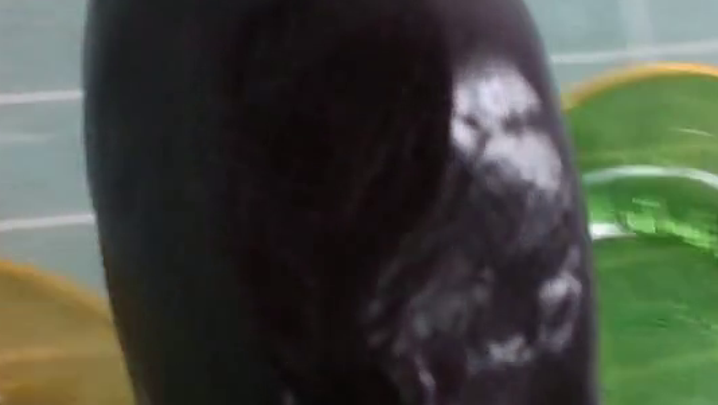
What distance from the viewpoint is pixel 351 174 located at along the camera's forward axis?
9.1cm

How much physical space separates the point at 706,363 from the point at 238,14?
34.4 cm

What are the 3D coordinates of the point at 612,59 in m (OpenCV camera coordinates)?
(0.093, -0.052, 0.451)

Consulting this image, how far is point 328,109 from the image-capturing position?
0.303 feet

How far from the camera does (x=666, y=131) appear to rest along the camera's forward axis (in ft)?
1.308

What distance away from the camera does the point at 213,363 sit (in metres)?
0.094

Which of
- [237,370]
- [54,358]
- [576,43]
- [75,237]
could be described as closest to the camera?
[237,370]

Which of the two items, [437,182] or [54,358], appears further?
[54,358]

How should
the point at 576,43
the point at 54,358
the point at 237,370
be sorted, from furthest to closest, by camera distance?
the point at 576,43
the point at 54,358
the point at 237,370

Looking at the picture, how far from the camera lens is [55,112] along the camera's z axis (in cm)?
37.0

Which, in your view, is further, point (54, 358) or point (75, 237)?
point (75, 237)

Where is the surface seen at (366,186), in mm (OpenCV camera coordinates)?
(1, -1, 91)

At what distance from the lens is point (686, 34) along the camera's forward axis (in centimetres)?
46.9

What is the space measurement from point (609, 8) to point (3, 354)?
0.266 metres

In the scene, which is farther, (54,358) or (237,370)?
(54,358)

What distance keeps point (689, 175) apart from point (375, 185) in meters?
0.338

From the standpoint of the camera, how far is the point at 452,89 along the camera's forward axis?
94 mm

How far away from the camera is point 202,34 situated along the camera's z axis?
3.77 inches

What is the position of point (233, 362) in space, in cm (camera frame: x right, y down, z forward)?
(-1.0, 1.2, 9.3)

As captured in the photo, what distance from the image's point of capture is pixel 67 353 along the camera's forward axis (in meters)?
0.302

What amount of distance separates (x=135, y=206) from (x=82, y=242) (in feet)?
0.867

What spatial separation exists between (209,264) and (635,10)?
0.397 meters
